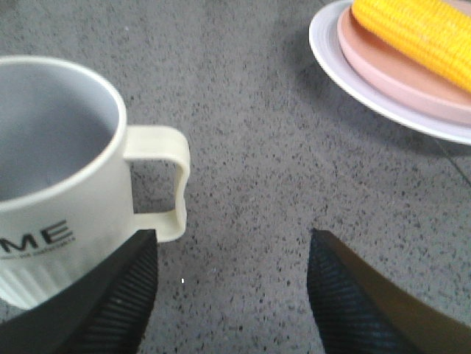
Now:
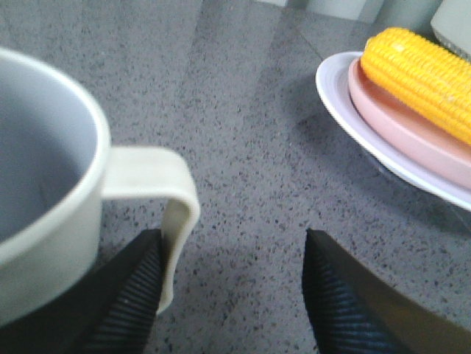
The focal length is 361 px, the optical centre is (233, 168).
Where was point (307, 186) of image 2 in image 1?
[301, 126]
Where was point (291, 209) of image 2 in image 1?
[286, 145]
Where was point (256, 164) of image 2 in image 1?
[258, 111]
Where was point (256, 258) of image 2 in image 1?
[256, 183]
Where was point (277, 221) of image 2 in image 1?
[274, 155]
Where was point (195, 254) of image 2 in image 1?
[210, 183]
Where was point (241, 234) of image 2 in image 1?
[245, 166]
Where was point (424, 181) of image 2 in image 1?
[392, 113]
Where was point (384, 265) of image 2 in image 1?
[360, 182]
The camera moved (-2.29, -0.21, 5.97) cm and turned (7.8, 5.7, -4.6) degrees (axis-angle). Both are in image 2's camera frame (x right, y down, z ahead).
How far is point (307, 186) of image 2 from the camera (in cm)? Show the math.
Match in image 1: (301, 126)
Lens distortion: small
Without the rotation = (301, 126) rotated by (-7.8, -5.7, 4.6) degrees = (265, 180)
Disparity in x = 265 − 307 = -42 px
Pixels from centre = 265 − 233 = 32 px
Depth = (focal length × move right − pixels from centre × move ahead) ÷ disparity = (361 × (-2.29) − 32 × 5.97) ÷ (-42) = (-826.69 − 191.04) ÷ (-42) = -1017.73 ÷ (-42) = 24.2 cm
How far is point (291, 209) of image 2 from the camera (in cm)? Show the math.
Match in image 1: (286, 145)
Lens distortion: small
Without the rotation = (286, 145) rotated by (-7.8, -5.7, 4.6) degrees = (249, 197)
Disparity in x = 249 − 291 = -42 px
Pixels from centre = 249 − 233 = 16 px
Depth = (focal length × move right − pixels from centre × move ahead) ÷ disparity = (361 × (-2.29) − 16 × 5.97) ÷ (-42) = (-826.69 − 95.52) ÷ (-42) = -922.21 ÷ (-42) = 22.0 cm
